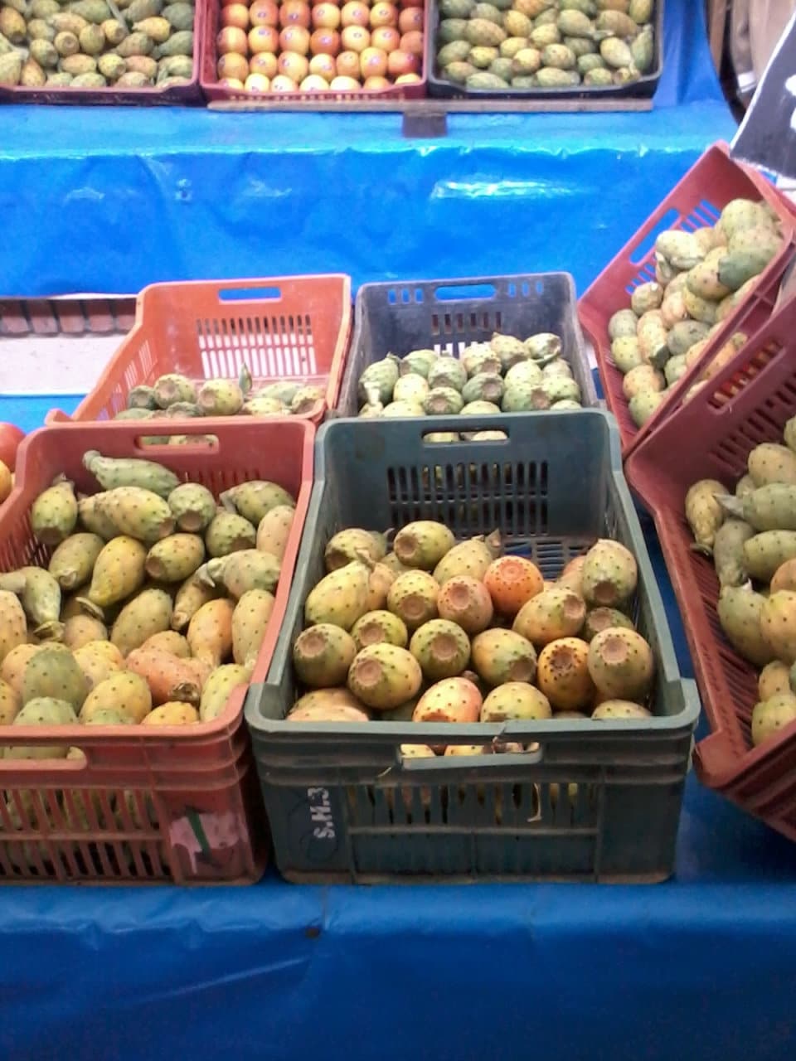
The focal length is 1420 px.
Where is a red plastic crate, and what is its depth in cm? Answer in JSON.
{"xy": [230, 337], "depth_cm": 187.3}
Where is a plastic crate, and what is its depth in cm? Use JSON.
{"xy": [497, 792], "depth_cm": 108.2}
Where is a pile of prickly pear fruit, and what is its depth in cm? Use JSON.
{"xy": [469, 635], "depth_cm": 122.2}
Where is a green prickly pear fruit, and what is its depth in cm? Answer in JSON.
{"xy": [129, 473], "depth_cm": 139.5}
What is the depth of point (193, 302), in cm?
184.6
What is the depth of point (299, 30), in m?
2.548
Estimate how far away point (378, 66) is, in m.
2.478
